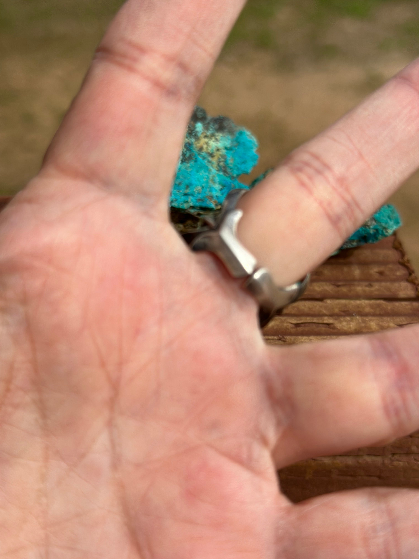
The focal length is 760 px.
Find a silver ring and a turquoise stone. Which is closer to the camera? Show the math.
Silver ring: pixel (244, 260), depth ≈ 13.6 cm
Turquoise stone: pixel (236, 160), depth ≈ 21.3 cm
Depths: 13.6 < 21.3
Closer: silver ring
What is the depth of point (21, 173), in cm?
26.8
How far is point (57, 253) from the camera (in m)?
0.13
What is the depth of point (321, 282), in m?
0.21
